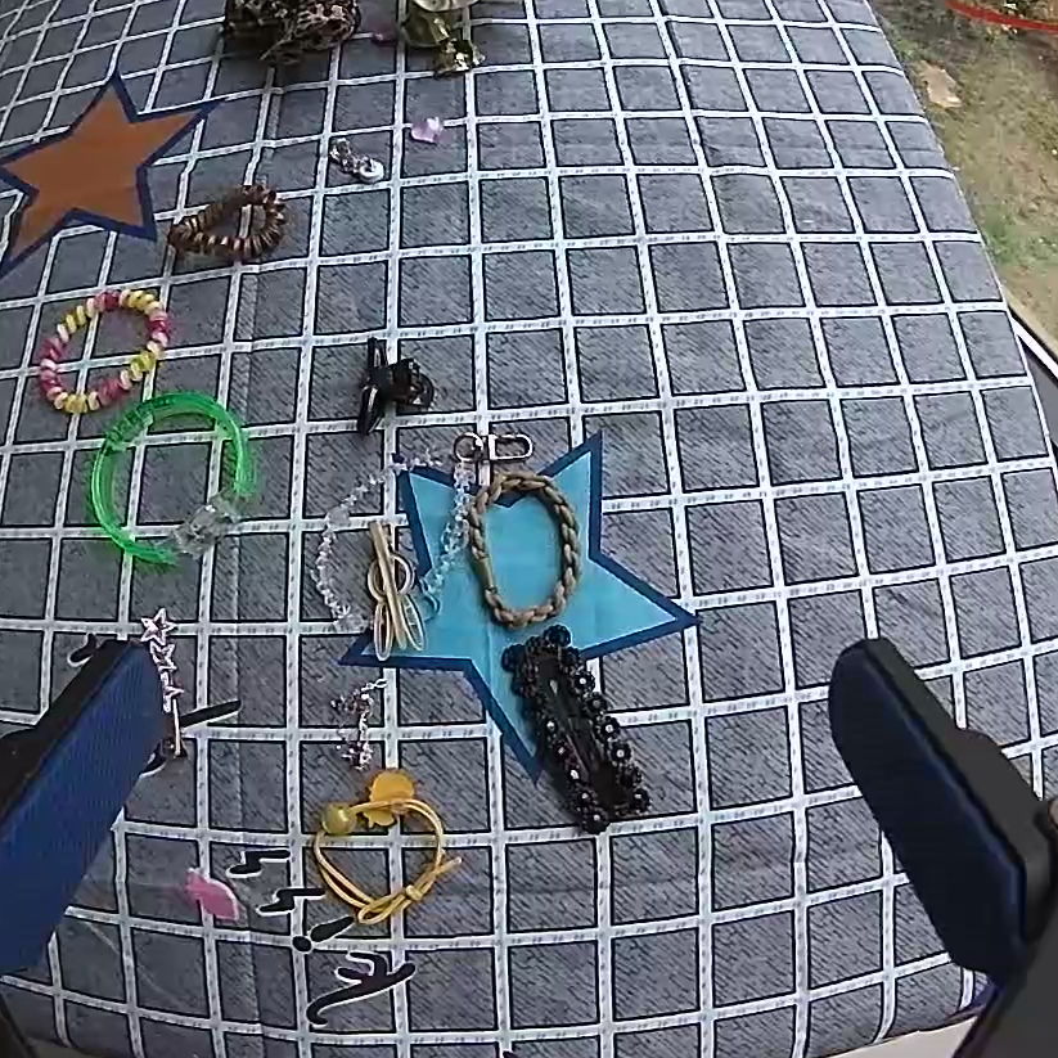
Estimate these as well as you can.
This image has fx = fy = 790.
In this wrist-camera shot, is the black beaded clip seen at (x=395, y=385) to the right or the left of the blue star seen at (x=616, y=611)?
left
Someone wants to drag the black beaded clip seen at (x=395, y=385) to the black beaded barrette seen at (x=588, y=756). Do they drag it right or left in the picture?
right
in the photo, does the black beaded clip seen at (x=395, y=385) have to go down or up to get to the black beaded barrette seen at (x=588, y=756)?
down
Regarding the picture, is the blue star seen at (x=616, y=611) down or up from the black beaded clip seen at (x=395, y=385)?
down
Estimate the width of the black beaded barrette seen at (x=588, y=756): is it below 0.01 m? Answer yes or no.
no
